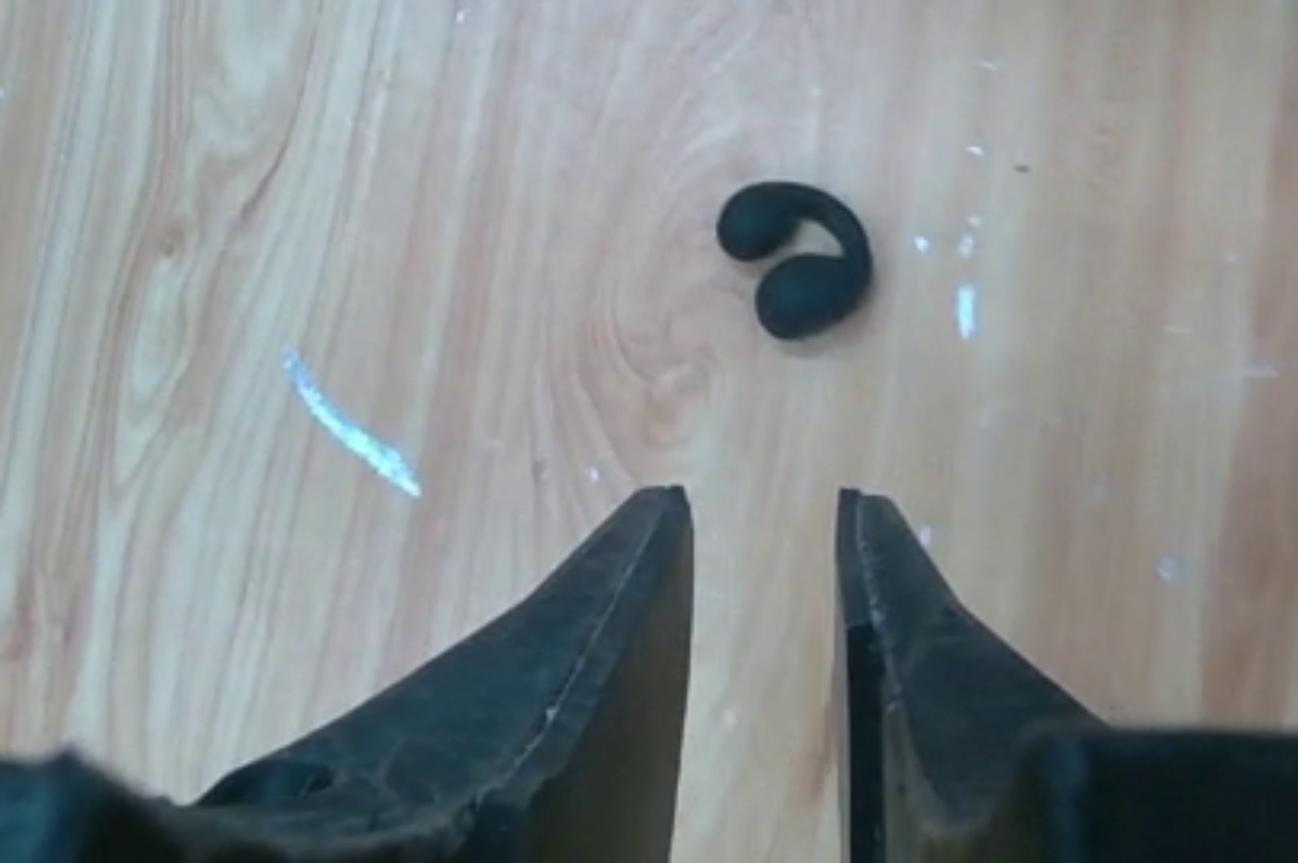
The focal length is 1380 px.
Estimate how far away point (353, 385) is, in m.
0.235
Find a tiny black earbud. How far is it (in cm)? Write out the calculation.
Position in the image: (813, 289)
Edge pixels: (765, 184), (836, 324)
Apparent span = sqrt((836 - 765)**2 + (324 - 184)**2) = 157 px
True span ~ 2.6 cm
Distance from the camera = focal length * true span / apparent span = 1380 * 2.6 / 157 = 22.9 cm
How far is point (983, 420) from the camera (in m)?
0.230
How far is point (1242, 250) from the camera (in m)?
0.229
